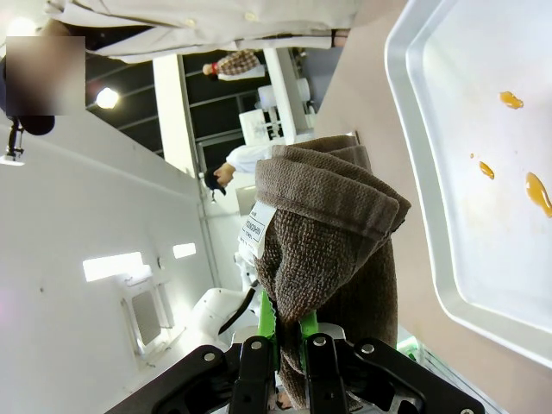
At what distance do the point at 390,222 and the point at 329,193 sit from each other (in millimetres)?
27

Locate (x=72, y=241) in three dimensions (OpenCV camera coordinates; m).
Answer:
(-1.540, 0.212, 2.032)

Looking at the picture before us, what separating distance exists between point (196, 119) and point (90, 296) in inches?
171.33

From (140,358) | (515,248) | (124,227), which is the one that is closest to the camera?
(515,248)

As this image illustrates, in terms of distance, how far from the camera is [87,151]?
2.450 metres

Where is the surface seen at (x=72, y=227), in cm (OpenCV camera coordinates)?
(-155.8, 10.9, 206.2)

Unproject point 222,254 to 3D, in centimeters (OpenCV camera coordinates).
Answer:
(-93.5, 73.3, 544.1)

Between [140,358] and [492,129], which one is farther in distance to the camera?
[140,358]

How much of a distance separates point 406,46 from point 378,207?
327 mm

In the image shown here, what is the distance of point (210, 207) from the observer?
214.28 inches

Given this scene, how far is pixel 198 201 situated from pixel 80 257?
135.43 inches

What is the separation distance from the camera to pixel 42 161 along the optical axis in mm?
1818

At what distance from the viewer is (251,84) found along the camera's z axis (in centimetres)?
579.5

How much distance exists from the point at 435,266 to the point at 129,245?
3.057 m

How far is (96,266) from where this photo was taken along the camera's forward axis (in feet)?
7.427

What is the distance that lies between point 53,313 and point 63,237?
0.576m

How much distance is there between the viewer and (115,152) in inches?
116.85

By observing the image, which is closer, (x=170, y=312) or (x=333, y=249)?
(x=333, y=249)

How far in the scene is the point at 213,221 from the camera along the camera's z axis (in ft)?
17.902

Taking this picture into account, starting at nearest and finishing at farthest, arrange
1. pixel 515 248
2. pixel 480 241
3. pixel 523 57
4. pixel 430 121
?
pixel 523 57 < pixel 515 248 < pixel 480 241 < pixel 430 121

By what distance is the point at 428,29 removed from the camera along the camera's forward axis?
0.919ft

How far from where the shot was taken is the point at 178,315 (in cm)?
361.5

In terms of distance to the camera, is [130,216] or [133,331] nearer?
[133,331]
